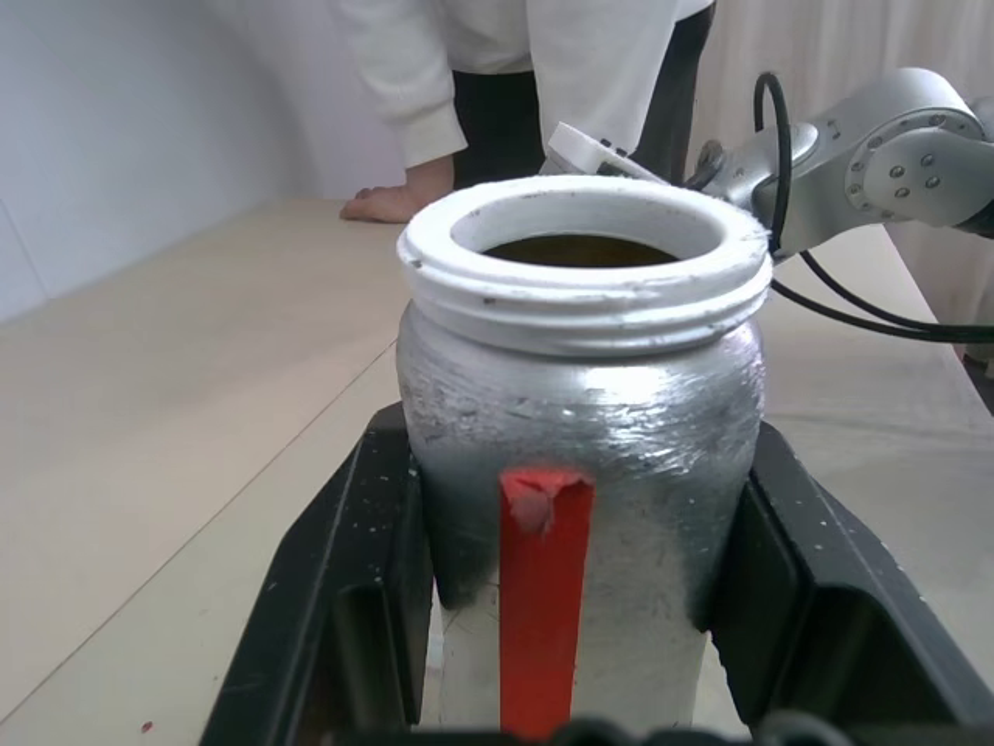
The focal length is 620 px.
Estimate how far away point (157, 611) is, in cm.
26.7
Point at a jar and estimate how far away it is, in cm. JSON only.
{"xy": [606, 381], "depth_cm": 5.8}
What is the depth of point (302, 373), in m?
0.429
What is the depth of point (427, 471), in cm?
7.1
